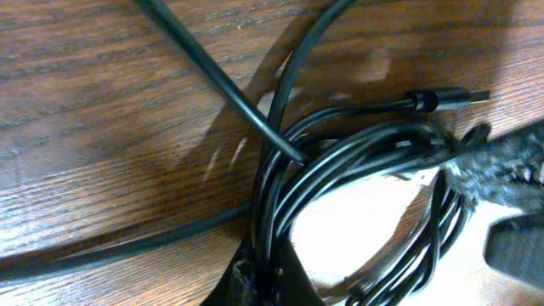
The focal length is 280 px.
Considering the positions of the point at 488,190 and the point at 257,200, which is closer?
the point at 257,200

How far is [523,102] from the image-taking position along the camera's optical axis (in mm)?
144

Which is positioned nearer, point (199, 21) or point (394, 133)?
point (199, 21)

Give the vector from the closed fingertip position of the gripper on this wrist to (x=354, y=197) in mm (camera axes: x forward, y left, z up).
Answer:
(18, -35, 16)

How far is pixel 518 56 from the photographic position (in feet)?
0.42

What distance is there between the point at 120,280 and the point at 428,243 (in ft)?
0.45

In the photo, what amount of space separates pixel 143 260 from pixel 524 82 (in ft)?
0.61

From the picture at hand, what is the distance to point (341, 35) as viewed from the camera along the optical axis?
8.5 centimetres

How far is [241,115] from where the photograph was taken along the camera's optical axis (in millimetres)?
76

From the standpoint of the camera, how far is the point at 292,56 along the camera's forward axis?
3.09 inches

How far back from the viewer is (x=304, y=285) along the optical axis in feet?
0.21

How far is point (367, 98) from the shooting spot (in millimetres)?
98

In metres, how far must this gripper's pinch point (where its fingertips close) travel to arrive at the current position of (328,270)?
0.04

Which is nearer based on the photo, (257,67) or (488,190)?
(257,67)

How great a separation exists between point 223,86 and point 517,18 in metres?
0.13

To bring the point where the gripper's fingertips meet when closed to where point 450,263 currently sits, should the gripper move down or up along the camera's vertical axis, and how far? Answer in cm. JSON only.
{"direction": "down", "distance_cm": 3.5}

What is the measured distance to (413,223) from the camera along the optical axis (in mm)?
139

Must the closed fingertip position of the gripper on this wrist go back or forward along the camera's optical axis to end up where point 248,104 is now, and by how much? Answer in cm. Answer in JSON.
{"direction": "back", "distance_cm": 2.0}

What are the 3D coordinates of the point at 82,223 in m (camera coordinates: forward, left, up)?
(0.072, 0.050, -0.018)

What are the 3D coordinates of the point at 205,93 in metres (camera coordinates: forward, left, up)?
(0.073, 0.018, 0.016)

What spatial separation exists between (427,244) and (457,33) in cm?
9.8

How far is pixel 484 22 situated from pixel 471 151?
0.179 feet

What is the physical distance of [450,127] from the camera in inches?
4.89

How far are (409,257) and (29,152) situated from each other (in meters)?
0.16

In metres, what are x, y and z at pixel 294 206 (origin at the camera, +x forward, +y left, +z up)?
(0.086, -0.007, -0.016)
